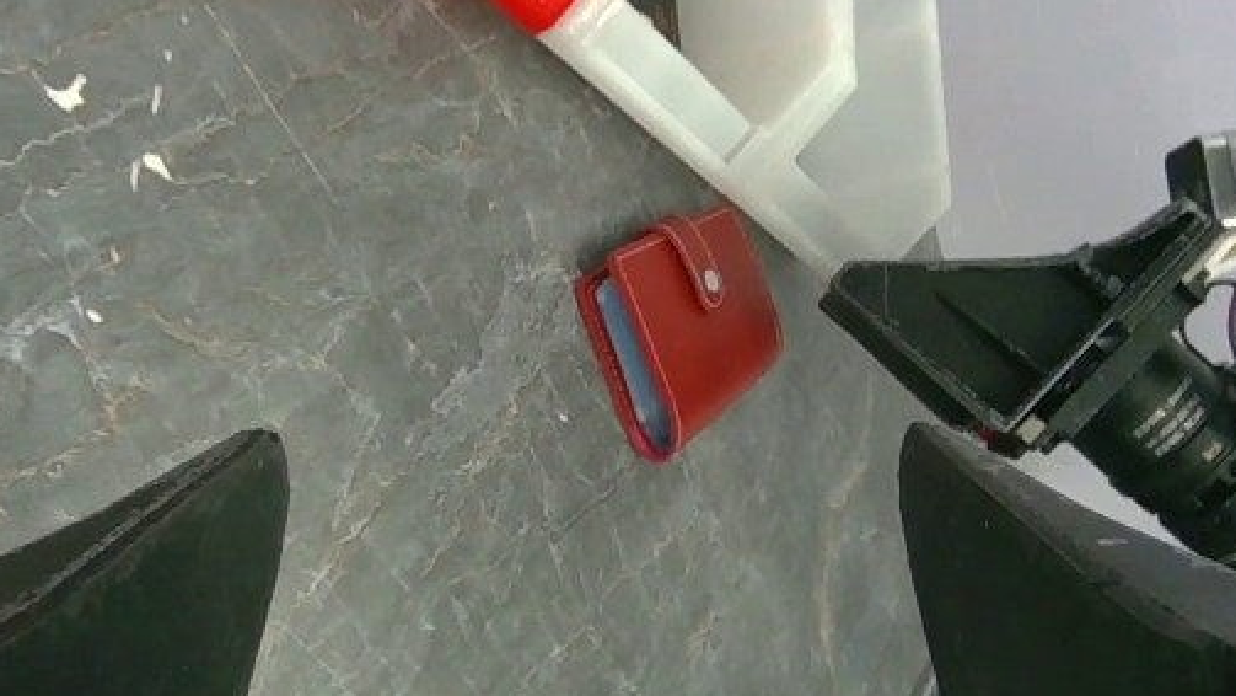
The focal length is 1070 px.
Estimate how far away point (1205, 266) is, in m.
0.364
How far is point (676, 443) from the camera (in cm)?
39.0
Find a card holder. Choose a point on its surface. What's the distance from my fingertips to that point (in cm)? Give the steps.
Where the fingertips would meet: pixel (587, 448), depth ≈ 14.9 cm
Card holder: pixel (674, 306), depth ≈ 39.8 cm
Forward = object depth - fingertip depth = 39.8 - 14.9 = 24.9 cm
Right of the fingertips ≈ 2.9 cm
Down from the fingertips ≈ -2.2 cm
Distance = √(forward² + right² + down²) = √(24.9² + 2.9² + (-2.2)²) = 25.2 cm
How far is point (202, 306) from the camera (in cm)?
26.0
